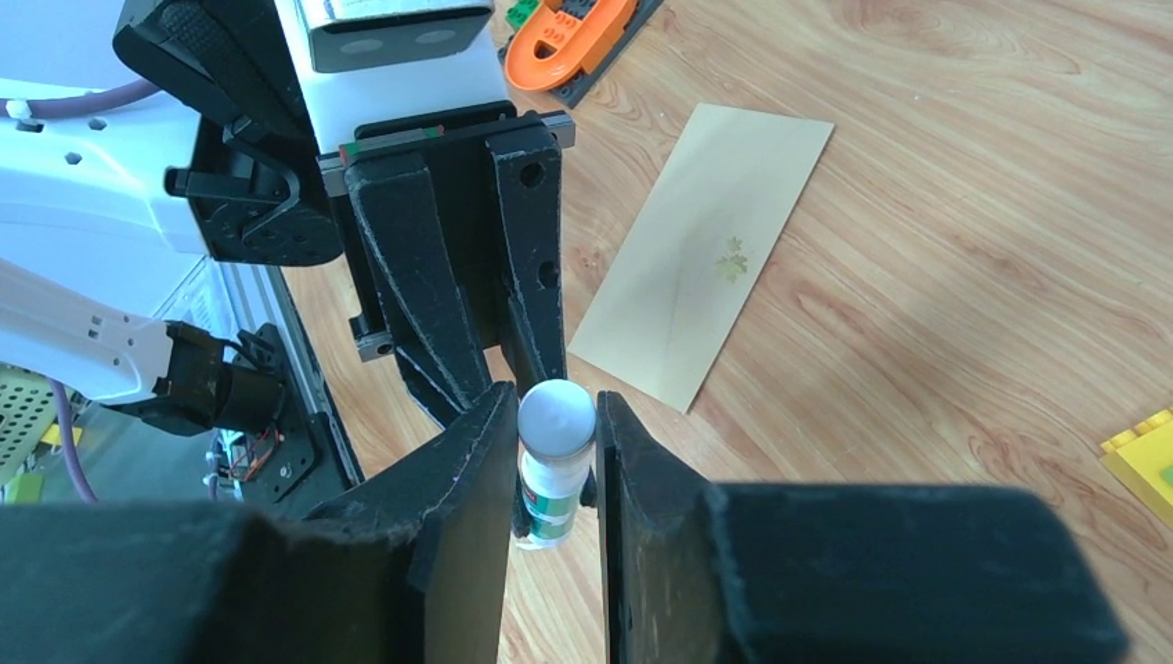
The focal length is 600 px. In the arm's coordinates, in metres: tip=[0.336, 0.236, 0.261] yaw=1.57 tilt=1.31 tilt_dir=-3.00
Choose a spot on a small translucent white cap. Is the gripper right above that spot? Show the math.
Small translucent white cap: at (555, 415)
Where the gripper would land: (557, 400)
Gap right in the image ≈ 0.003 m
Gap up in the image ≈ -0.005 m
Image right, in the arm's axes = (cos(yaw), sin(yaw)) = (cos(1.57), sin(1.57)) = (0.001, 1.000)
Image up, in the arm's axes = (-sin(yaw), cos(yaw)) = (-1.000, 0.001)
Move = gap right · image right + gap up · image up = 0.003 · (0.001, 1.000) + (-0.005) · (-1.000, 0.001) = (0.005, 0.003) m
Goal = tip + move = (0.336, 0.236) + (0.005, 0.003) = (0.341, 0.239) m
Distance to move = √(0.005² + 0.003²) = 0.006 m
Lined up (within 0.02 m)? 0.006 < 0.02, so yes
